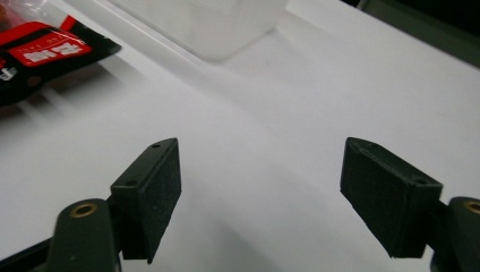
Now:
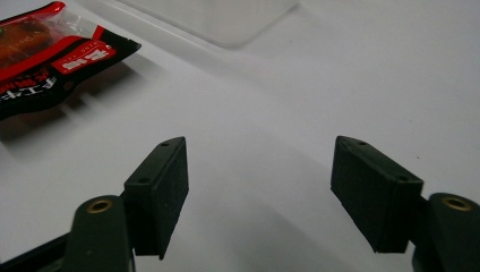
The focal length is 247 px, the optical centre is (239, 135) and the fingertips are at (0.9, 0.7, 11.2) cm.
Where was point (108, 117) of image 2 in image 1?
[77, 119]
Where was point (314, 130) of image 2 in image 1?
[294, 147]
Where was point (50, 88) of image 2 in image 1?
[8, 81]
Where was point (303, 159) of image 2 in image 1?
[285, 173]
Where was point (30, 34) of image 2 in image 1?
out of view
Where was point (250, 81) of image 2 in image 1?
[230, 96]
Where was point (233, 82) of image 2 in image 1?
[213, 96]
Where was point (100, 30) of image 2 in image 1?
[70, 20]
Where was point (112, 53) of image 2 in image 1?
[86, 51]
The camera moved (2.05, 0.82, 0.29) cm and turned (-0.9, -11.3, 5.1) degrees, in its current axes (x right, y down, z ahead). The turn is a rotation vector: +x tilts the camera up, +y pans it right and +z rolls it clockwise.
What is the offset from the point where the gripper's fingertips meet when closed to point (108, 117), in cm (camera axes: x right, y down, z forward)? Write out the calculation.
In image 1: (77, 119)
Lens distortion: small
With the camera's turn undone = (77, 119) rotated by (0.9, 11.3, -5.1) degrees = (138, 128)
Parallax in x = 138 − 108 = 30 px
Pixels from centre = 138 − 239 = -101 px
Depth = (focal length × move right − pixels from centre × move ahead) / parallax = (247 × 2.05 − (-101) × 0.29) / 30 = (506.35 − (-29.29)) / 30 = 535.64 / 30 = 17.9 cm
Right of the camera = (x − centre x) × depth / focal length = (108 − 239) × 17.9 / 247 = -9.5 cm
Down from the camera = (y − centre y) × depth / focal length = (117 − 135) × 17.9 / 247 = -1.3 cm
From the fingertips = (right, down, depth) − fingertips = (-9.5, -1.3, 17.9) − (0.9, 0.7, 11.2) = (-10.4, -2.0, 6.7) cm
Between the fingers? no
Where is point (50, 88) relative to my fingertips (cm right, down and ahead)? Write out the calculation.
In image 1: (8, 81)
Lens distortion: small
With the camera's turn undone = (8, 81) rotated by (0.9, 11.3, -5.1) degrees = (82, 101)
Parallax in x = 82 − 50 = 32 px
Pixels from centre = 82 − 239 = -157 px
Depth = (focal length × move right − pixels from centre × move ahead) / parallax = (247 × 2.05 − (-157) × 0.29) / 32 = (506.35 − (-45.53)) / 32 = 551.88 / 32 = 17.2 cm
Right of the camera = (x − centre x) × depth / focal length = (50 − 239) × 17.2 / 247 = -13.2 cm
Down from the camera = (y − centre y) × depth / focal length = (88 − 135) × 17.2 / 247 = -3.3 cm
From the fingertips = (right, down, depth) − fingertips = (-13.2, -3.3, 17.2) − (0.9, 0.7, 11.2) = (-14.1, -4.0, 6.0) cm
Between the fingers? no
